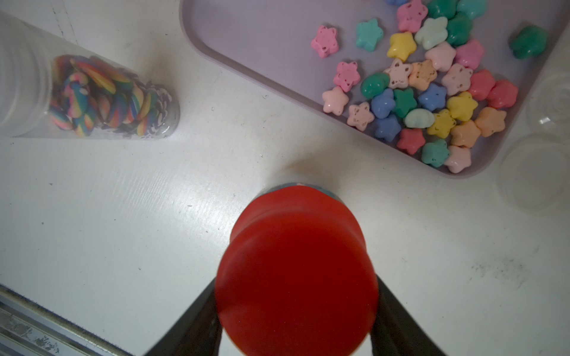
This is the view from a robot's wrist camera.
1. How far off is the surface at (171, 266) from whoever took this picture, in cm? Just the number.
22.1
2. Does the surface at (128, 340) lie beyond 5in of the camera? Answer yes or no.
Yes.
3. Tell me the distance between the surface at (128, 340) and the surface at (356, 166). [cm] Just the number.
32.2
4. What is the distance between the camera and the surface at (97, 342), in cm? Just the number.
23.6
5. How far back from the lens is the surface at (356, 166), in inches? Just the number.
7.9
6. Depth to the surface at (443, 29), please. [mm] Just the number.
165
